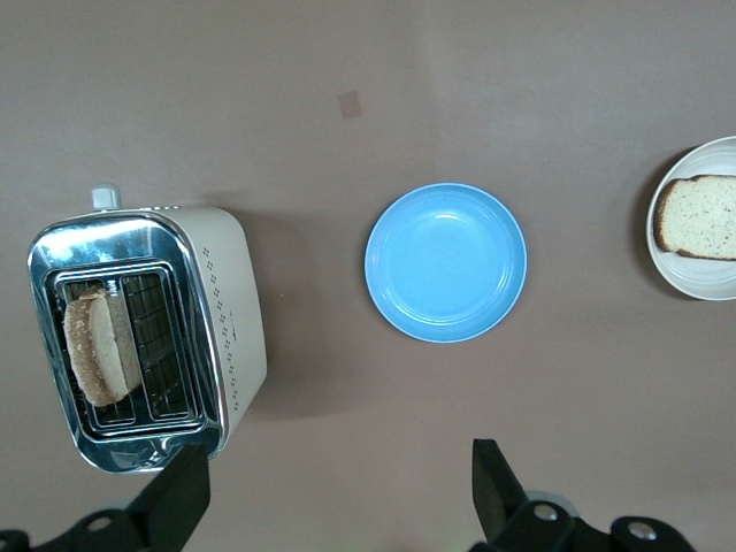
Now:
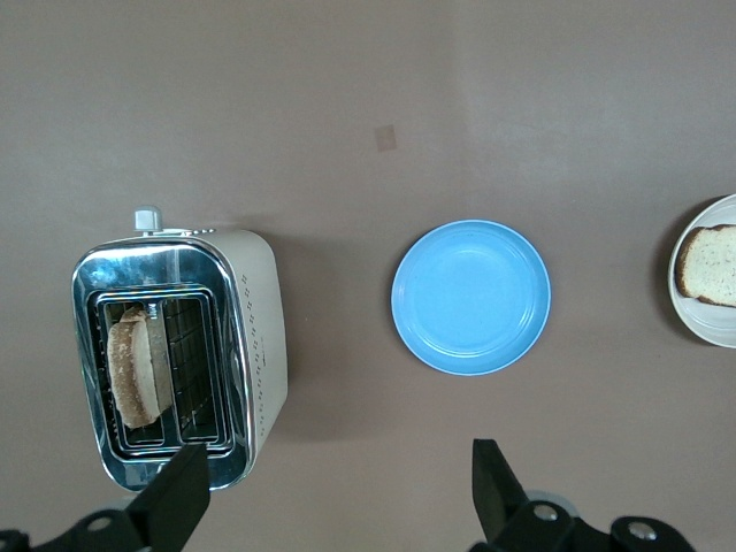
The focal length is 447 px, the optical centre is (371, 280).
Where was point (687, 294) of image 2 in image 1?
[666, 249]
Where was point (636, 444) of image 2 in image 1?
[622, 403]
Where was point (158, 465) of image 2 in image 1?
[131, 445]
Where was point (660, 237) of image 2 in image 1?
[637, 191]
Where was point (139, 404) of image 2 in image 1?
[102, 381]
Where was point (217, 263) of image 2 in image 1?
[175, 236]
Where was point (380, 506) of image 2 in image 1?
[368, 478]
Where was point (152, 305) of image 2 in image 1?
[111, 282]
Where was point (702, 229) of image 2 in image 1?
[678, 180]
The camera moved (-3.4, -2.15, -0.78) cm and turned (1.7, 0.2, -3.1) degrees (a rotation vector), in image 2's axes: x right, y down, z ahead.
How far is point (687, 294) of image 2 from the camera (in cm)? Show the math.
Match in image 1: (666, 249)
Lens distortion: small
Without the rotation = (666, 249) rotated by (-1.7, -0.2, 3.1) degrees = (664, 278)
Parallax in x = 664 − 687 = -23 px
Pixels from centre = 664 − 371 = 293 px
Depth = (focal length × move right − pixels from centre × move ahead) / parallax = (447 × (-3.4) − 293 × (-0.78)) / (-23) = (-1519.8 − (-228.54)) / (-23) = -1291.26 / (-23) = 56.1 cm
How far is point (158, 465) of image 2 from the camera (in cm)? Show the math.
Match in image 1: (131, 445)
Lens distortion: small
Without the rotation = (131, 445) rotated by (-1.7, -0.2, 3.1) degrees = (117, 447)
Parallax in x = 117 − 158 = -41 px
Pixels from centre = 117 − 371 = -254 px
Depth = (focal length × move right − pixels from centre × move ahead) / parallax = (447 × (-3.4) − (-254) × (-0.78)) / (-41) = (-1519.8 − 198.12) / (-41) = -1717.92 / (-41) = 41.9 cm
